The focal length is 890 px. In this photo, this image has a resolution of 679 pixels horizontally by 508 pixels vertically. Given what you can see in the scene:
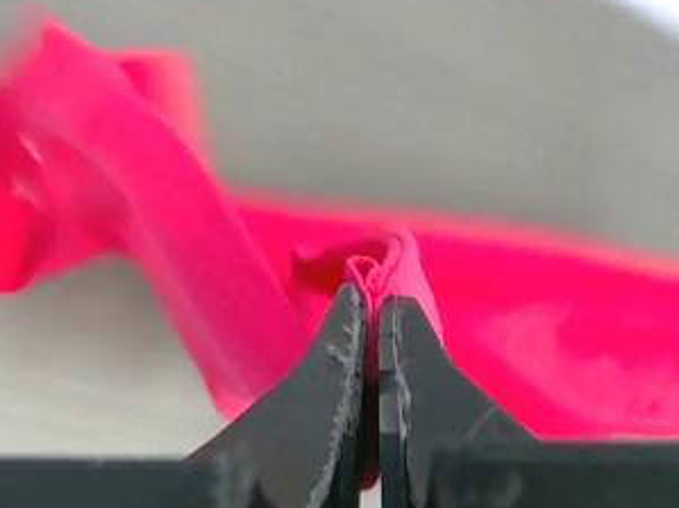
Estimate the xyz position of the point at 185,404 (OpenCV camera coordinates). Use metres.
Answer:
(-0.096, 0.094, 0.574)

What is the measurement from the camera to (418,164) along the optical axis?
695 millimetres

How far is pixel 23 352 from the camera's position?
534 millimetres

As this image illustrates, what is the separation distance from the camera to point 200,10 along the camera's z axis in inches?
24.77

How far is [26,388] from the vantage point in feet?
1.744

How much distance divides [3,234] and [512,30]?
0.465 meters

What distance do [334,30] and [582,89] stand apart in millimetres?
257

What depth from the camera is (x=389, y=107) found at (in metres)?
0.692

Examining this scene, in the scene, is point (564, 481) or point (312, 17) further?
point (312, 17)

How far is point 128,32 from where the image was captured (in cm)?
60.0

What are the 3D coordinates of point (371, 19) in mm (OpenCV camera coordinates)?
(25, -187, 700)

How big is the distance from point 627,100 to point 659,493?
85.0cm

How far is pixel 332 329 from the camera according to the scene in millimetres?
120

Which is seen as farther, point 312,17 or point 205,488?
point 312,17

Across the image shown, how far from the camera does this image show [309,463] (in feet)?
0.256

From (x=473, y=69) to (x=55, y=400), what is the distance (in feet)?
1.381

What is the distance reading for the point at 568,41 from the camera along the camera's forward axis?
0.803 m

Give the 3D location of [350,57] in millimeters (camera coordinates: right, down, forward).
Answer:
(9, -152, 683)

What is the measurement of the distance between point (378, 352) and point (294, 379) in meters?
0.016
